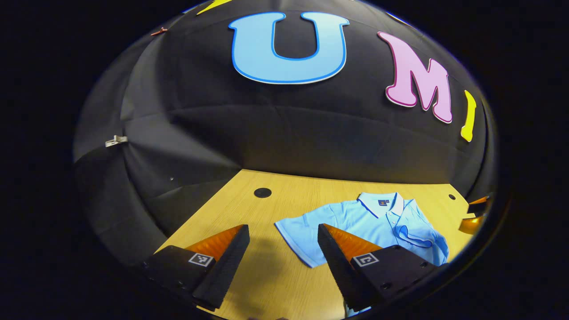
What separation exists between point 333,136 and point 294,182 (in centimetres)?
20.3

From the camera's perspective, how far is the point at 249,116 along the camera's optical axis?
35.3 centimetres

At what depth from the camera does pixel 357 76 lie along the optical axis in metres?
0.248

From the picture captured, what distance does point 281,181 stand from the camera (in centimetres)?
46.0

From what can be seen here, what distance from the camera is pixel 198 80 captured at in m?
0.291

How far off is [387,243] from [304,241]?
196mm

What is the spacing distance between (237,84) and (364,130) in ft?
1.199

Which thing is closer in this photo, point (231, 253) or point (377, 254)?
point (377, 254)

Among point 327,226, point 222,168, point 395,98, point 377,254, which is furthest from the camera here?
point 222,168

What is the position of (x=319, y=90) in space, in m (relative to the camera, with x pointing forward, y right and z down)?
(0.291, 0.085, -0.199)

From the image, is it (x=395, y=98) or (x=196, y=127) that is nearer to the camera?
(x=395, y=98)

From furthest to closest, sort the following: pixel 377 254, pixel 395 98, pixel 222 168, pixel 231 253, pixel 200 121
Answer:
pixel 222 168 > pixel 200 121 > pixel 395 98 > pixel 231 253 > pixel 377 254

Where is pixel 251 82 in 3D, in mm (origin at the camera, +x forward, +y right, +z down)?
(295, -81, -229)

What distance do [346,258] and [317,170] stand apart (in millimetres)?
401

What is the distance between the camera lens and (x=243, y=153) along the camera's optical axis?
444 millimetres

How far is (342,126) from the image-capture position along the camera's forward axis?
0.346m

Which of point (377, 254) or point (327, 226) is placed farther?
point (327, 226)

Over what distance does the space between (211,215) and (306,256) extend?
237mm

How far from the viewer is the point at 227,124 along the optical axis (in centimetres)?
37.3

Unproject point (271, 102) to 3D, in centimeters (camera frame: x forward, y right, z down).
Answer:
(32.5, -3.1, -17.4)

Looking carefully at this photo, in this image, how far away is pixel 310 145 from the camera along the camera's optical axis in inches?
15.88

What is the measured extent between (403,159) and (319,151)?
0.312m

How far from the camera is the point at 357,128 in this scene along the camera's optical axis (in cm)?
34.2
